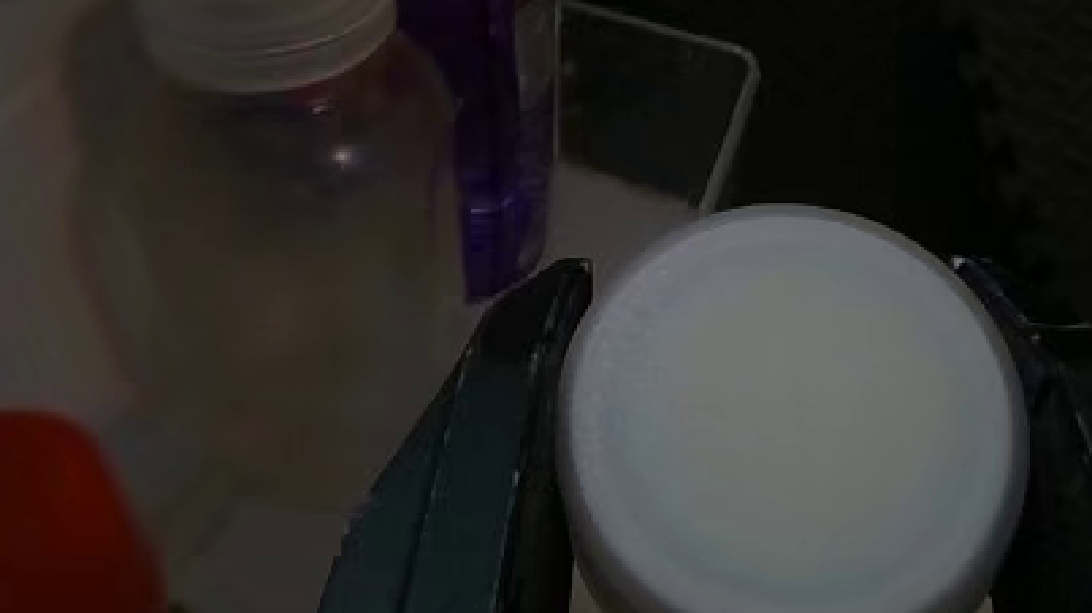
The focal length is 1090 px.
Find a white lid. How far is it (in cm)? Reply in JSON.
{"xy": [792, 416], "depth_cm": 8.1}
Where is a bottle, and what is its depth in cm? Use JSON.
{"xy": [283, 123], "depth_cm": 21.1}
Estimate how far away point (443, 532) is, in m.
0.070
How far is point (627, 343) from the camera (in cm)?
8.7
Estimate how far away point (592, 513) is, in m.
0.076
